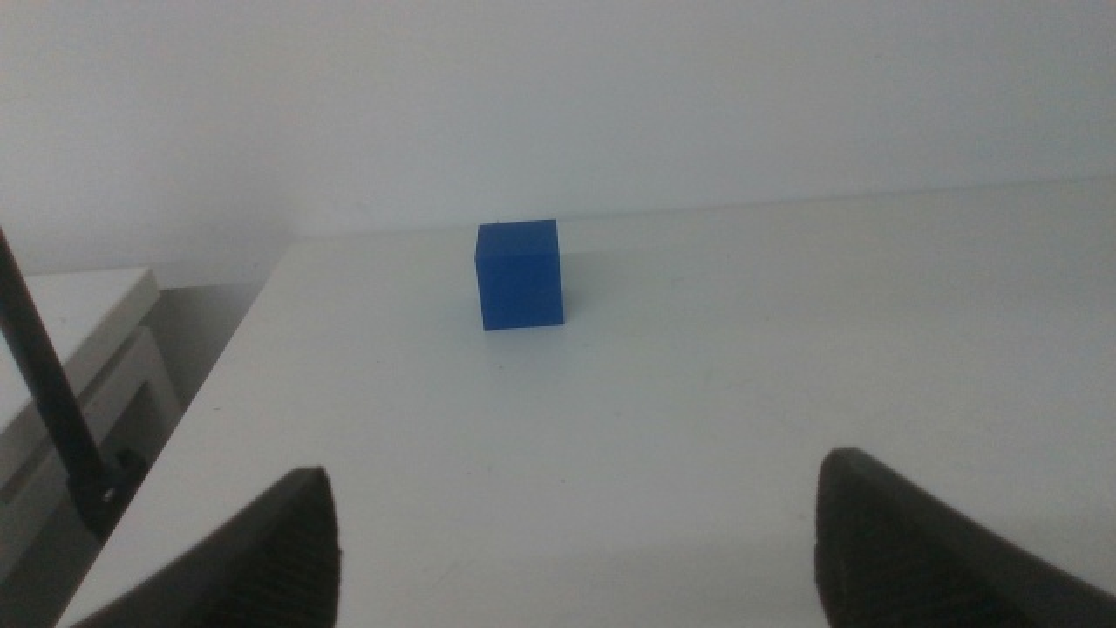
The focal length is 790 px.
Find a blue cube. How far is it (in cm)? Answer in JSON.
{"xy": [520, 276], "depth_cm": 47.2}
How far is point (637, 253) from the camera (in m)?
0.579
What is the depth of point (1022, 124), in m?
0.611
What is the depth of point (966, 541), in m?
0.087
